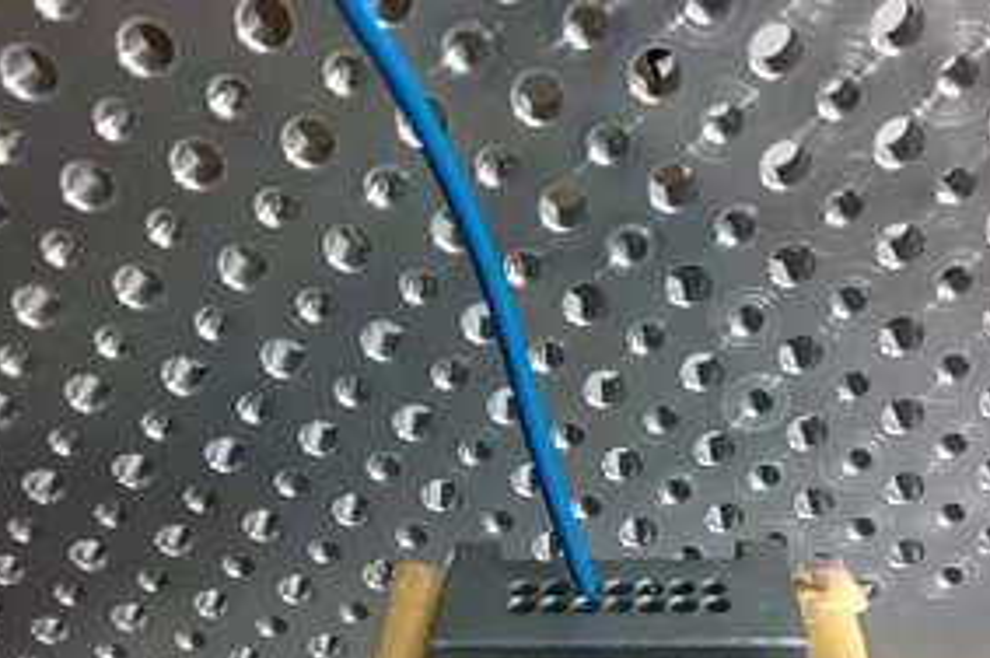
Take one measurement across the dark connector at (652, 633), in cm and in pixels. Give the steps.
True span ≈ 3.9 cm
Edges: (432, 633), (802, 633)
Span in pixels = 802 − 432 = 370 px
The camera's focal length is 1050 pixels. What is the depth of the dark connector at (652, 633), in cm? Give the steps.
Depth = focal length × true span ÷ span in pixels = 1050 × 3.9 ÷ 370 = 11.1 cm
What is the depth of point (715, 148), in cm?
18.3
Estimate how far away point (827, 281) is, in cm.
19.9
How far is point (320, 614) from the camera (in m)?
0.248
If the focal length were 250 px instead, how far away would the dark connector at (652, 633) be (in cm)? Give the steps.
Depth = focal length × true span ÷ span in pixels = 250 × 3.9 ÷ 370 = 2.6 cm
